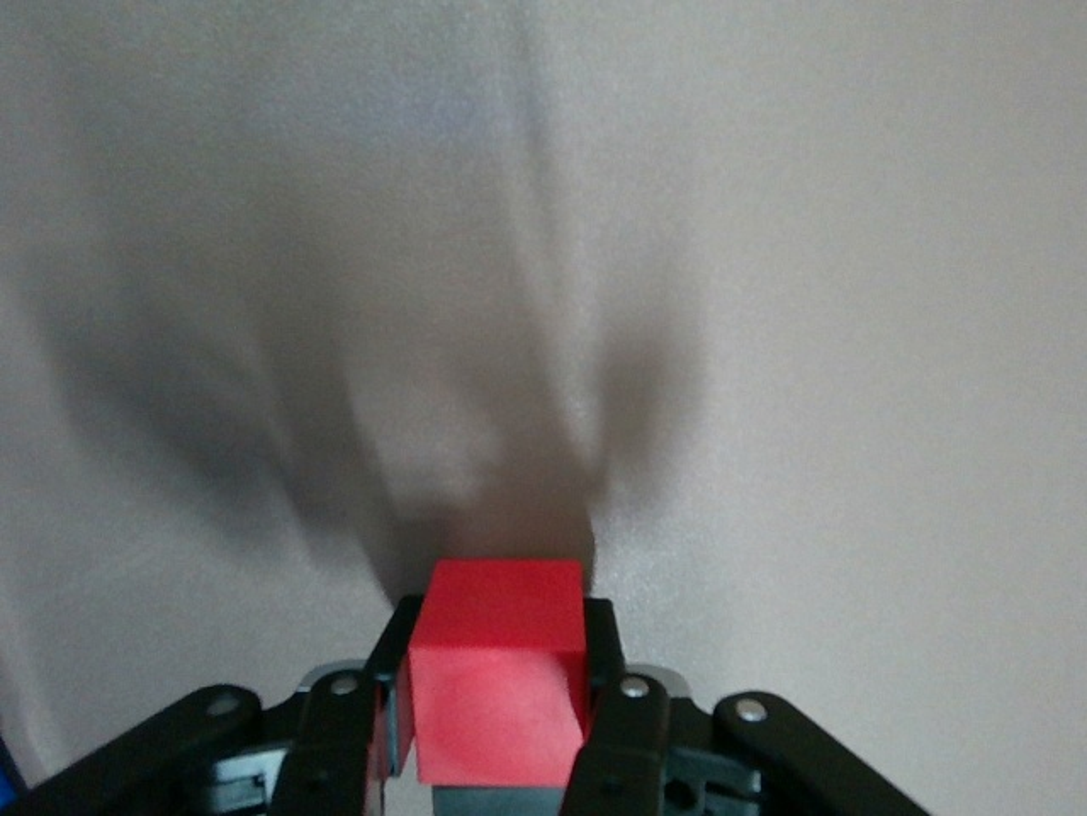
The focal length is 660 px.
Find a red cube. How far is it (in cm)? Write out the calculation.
Pixel: (496, 653)
Edge pixels: (411, 673), (585, 673)
Size in pixels = 585 - 411 = 174 px
Real size: about 3.3 cm
Depth = focal length * real size / size in pixels = 660 * 3.3 / 174 = 12.5 cm
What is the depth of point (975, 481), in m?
0.159
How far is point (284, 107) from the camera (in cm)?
12.4
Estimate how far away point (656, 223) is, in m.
0.133
